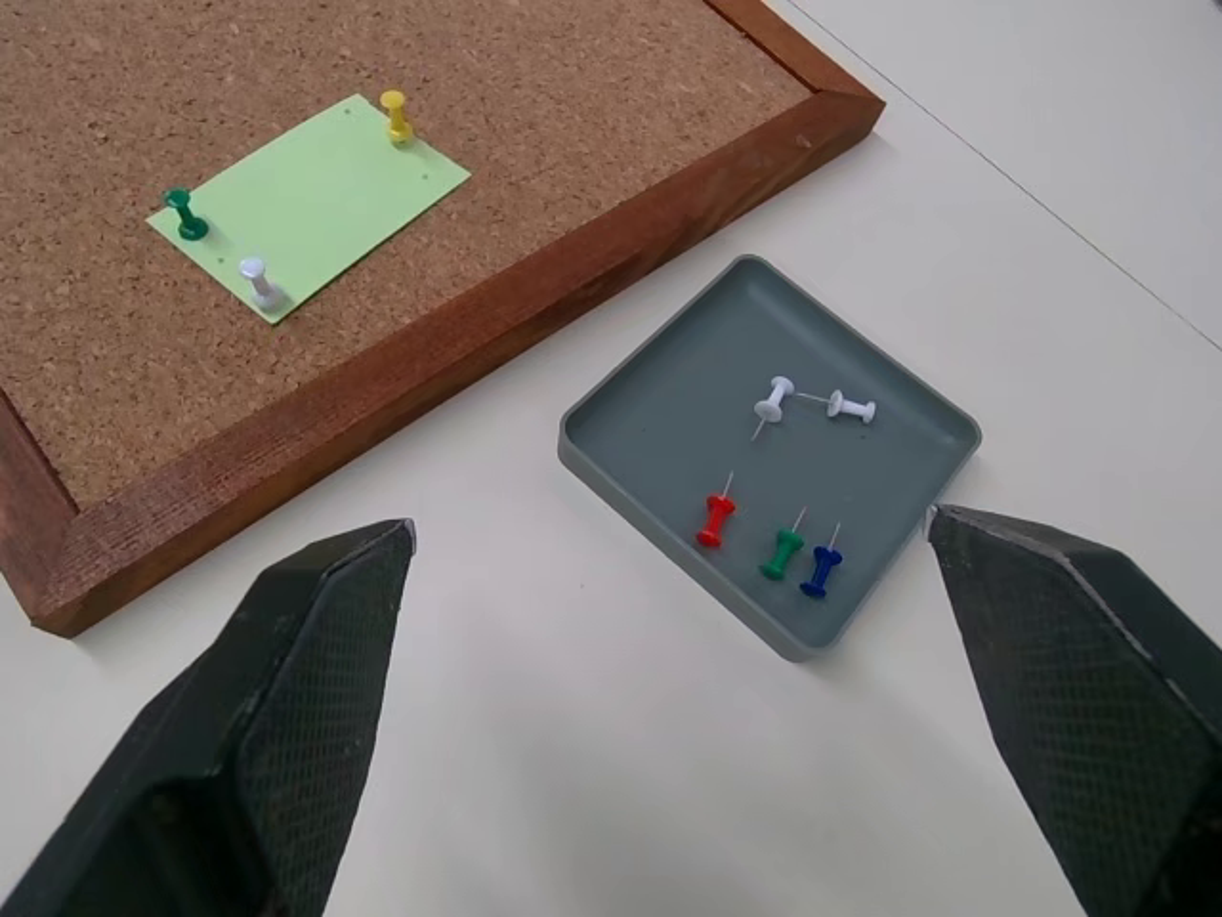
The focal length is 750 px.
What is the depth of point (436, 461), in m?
0.203
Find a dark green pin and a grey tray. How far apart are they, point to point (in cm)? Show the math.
Dark green pin: at (193, 228), depth ~ 20.5 cm
Grey tray: at (655, 440), depth ~ 21.1 cm
Offset across the image ~ 14.1 cm
Depth offset = 21.1 - 20.5 = 0.6 cm
Straight-line distance = sqrt(offset across the image**2 + depth offset**2) = sqrt(14.1**2 + 0.6**2) = 14.1 cm
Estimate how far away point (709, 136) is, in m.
0.252
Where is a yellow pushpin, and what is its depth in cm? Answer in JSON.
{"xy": [401, 132], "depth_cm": 22.7}
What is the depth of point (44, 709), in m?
0.166
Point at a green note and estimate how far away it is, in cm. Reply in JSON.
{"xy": [316, 199], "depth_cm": 21.7}
